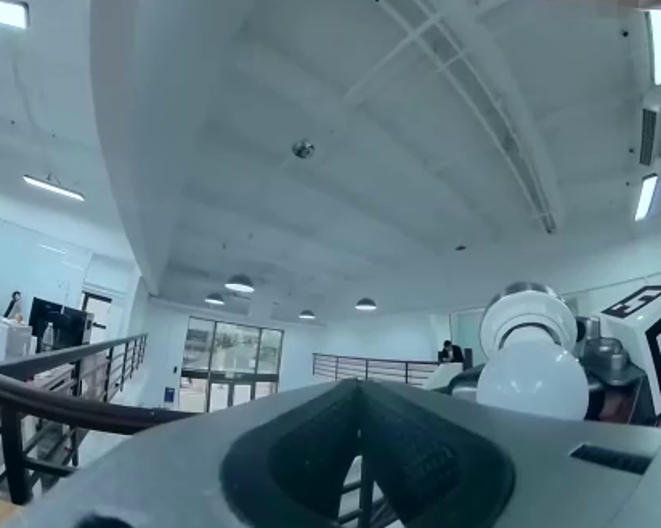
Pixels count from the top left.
Estimate how far the spot at 461,296 lies from the spot at 472,267 in the physical scene. In meters, please. Just the number.
0.69
Estimate how far the spot at 310,183 lies from the spot at 276,219 in the physical scene. In meters, please. Just the number.
1.27
Estimate how far the spot at 316,121 lies from the spot at 440,113 in the physical scene. In meters, please. Just the number.
1.38
